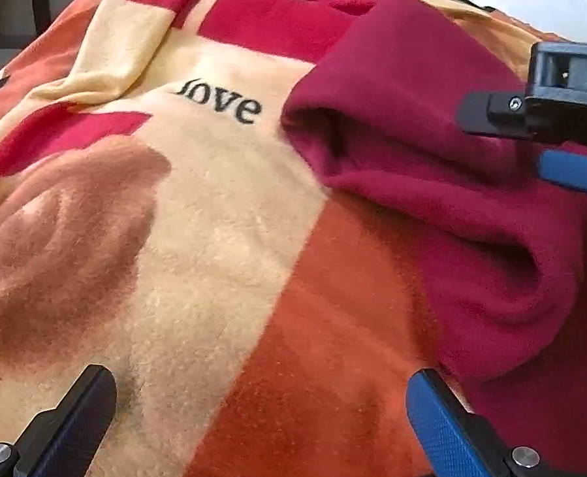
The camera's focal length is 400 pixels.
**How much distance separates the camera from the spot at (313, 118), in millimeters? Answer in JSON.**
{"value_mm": 195}

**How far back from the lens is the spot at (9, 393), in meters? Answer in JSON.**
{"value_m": 0.105}

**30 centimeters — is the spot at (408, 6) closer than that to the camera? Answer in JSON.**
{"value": true}

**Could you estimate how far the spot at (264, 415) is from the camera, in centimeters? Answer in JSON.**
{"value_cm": 13.2}

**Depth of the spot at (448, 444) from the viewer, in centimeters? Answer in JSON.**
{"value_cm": 8.4}

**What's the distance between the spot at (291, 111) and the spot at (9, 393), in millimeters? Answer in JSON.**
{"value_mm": 170}

